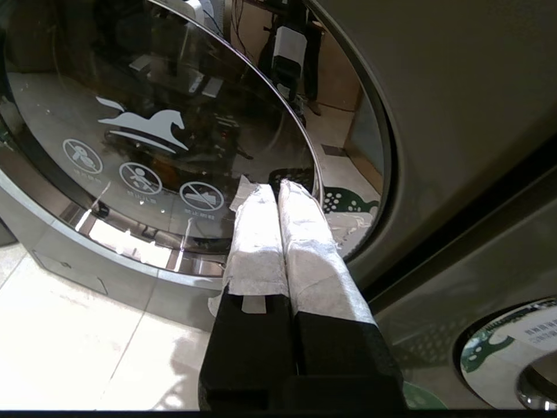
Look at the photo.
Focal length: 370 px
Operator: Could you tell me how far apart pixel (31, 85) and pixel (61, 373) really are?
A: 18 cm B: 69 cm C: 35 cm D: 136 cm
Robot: B
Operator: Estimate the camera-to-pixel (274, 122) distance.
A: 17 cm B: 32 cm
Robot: B
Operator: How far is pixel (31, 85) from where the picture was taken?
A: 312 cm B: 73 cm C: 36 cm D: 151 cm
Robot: C
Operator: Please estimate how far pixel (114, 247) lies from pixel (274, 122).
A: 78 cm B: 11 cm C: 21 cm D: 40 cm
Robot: D
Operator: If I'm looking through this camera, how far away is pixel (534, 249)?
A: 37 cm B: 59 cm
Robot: A
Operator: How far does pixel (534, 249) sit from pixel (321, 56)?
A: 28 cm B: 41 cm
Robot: A
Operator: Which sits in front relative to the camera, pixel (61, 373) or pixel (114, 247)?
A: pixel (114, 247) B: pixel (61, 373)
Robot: A
